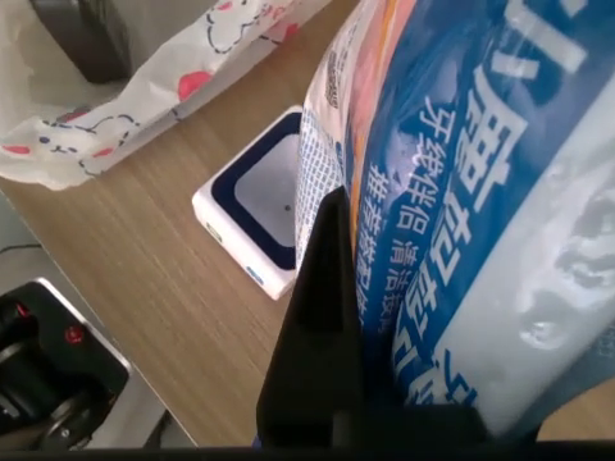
Can you see whether the spot at column 547, row 236 or the spot at column 159, row 226 is farther from the camera?
Answer: The spot at column 159, row 226, by depth.
Determine whether the spot at column 434, row 384 is positioned farther from the camera than the spot at column 232, row 53.
Answer: No
Depth-wise, the spot at column 354, row 333 or the spot at column 87, row 284: which comes first?
Answer: Going with the spot at column 354, row 333.
